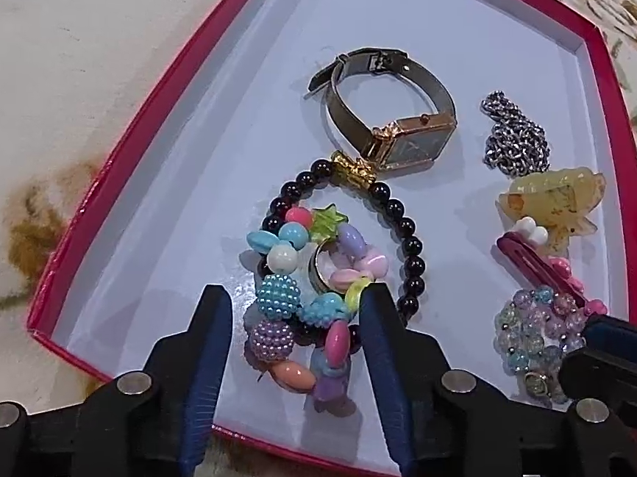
A grasp on the wristwatch requires a jaw opening of about 62 millimeters.
